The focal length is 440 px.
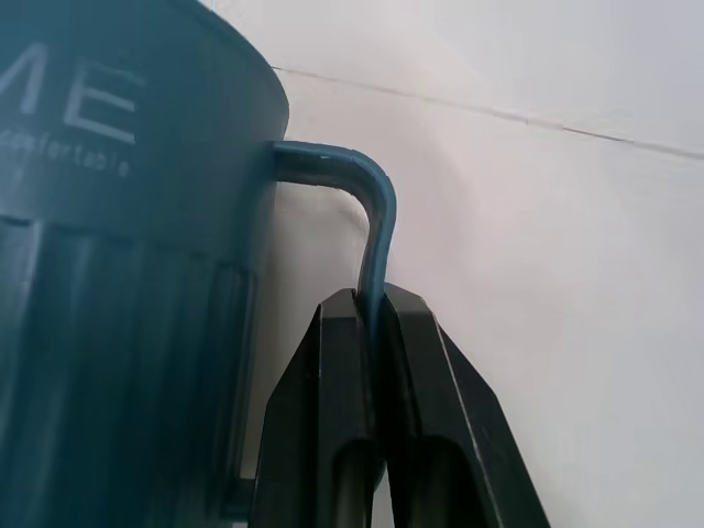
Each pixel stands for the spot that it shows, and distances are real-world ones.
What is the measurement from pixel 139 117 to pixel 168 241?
18mm

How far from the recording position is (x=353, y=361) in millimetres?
65

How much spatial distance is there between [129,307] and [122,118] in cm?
2.7

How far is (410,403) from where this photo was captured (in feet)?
0.199

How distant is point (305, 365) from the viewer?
7.0cm

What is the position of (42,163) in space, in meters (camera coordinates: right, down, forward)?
(-0.043, -0.014, 0.061)

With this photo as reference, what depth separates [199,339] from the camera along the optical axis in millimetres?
66

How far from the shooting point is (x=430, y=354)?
6.6 cm

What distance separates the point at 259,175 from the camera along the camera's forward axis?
0.264 feet

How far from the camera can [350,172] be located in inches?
3.42

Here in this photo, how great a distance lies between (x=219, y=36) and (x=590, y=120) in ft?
0.478

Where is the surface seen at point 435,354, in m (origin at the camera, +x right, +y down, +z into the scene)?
(0.014, 0.014, 0.067)

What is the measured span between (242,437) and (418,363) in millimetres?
39

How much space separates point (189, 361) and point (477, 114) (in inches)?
5.23

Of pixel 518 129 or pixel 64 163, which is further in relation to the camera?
pixel 518 129

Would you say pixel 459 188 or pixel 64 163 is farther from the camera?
pixel 459 188

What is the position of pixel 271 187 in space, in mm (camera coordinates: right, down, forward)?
(-15, -15, 86)

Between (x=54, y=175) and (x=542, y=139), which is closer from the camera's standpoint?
(x=54, y=175)

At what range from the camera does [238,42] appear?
7.7 cm

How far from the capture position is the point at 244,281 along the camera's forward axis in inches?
3.01
